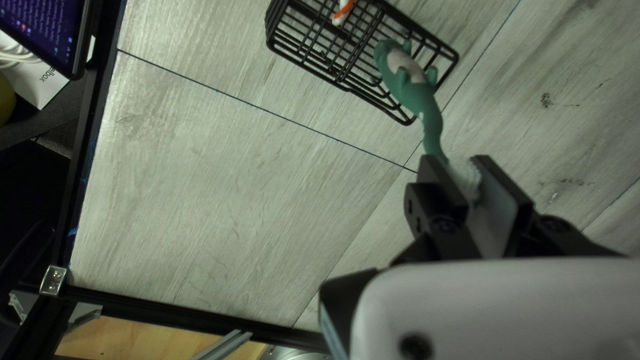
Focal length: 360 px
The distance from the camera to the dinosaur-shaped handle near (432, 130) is 181 mm.
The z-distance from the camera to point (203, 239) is 431 mm.
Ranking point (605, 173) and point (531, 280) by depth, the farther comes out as point (605, 173).
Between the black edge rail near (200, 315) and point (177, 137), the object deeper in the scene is the black edge rail near (200, 315).
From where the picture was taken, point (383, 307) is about 75 mm away.
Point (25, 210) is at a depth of 976 mm.
